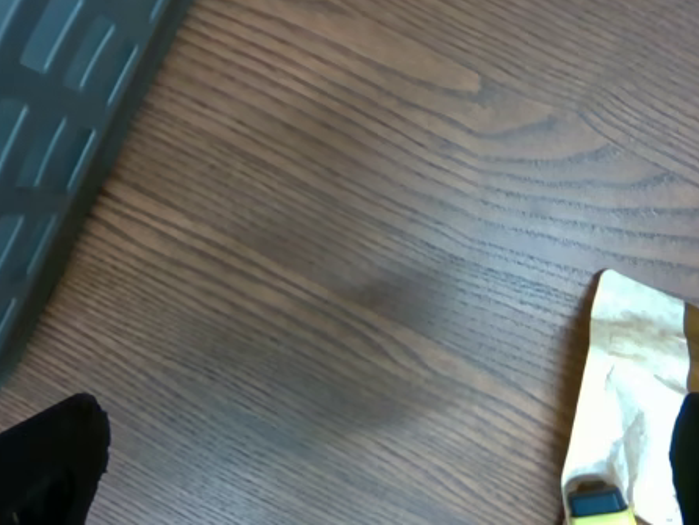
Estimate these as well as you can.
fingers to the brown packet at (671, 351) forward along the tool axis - 109 millimetres.
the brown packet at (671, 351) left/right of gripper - Right.
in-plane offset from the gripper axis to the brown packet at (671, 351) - 129 millimetres right, 68 millimetres down.
